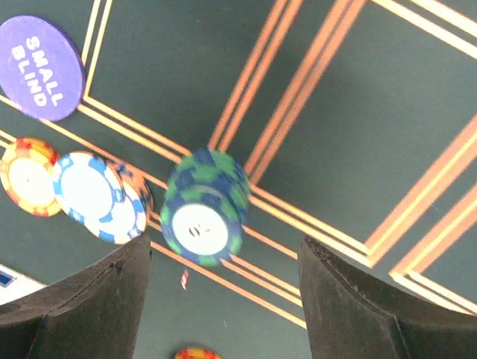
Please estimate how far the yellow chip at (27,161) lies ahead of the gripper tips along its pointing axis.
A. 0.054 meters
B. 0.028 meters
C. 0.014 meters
A
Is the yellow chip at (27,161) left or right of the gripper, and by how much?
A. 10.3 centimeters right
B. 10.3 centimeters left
B
